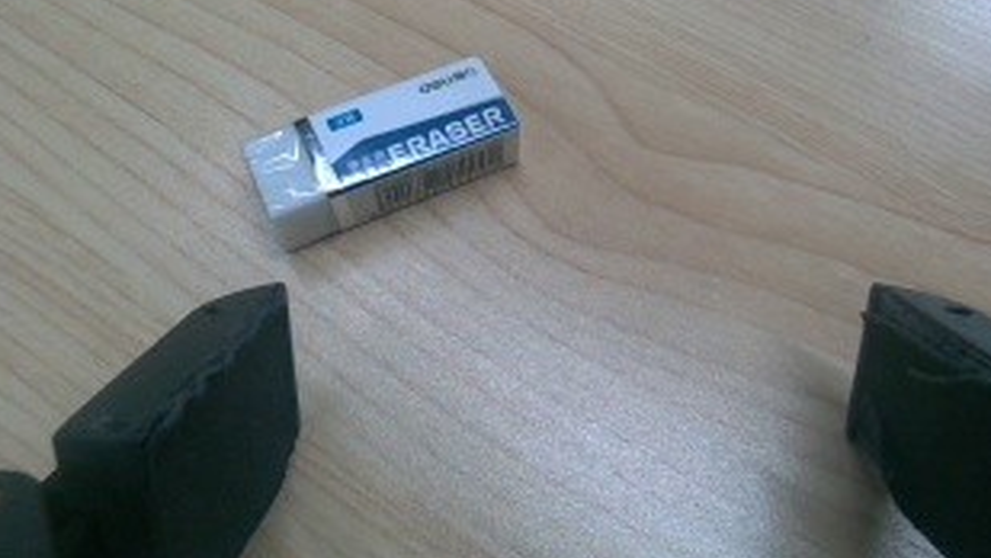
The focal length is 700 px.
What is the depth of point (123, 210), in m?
0.122
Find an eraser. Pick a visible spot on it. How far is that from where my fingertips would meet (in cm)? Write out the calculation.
Where the fingertips would meet: at (567, 322), depth: about 11.2 cm
Eraser: at (380, 152), depth: about 11.5 cm
Ahead = object depth - fingertip depth = 11.5 - 11.2 = 0.3 cm
Right of the fingertips: about -3.0 cm
Down from the fingertips: about -2.8 cm
Total distance = sqrt(ahead^2 + right^2 + down^2) = sqrt(0.3^2 + (-3.0)^2 + (-2.8)^2) = 4.1 cm
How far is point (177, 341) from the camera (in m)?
0.074
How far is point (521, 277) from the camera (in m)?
0.115
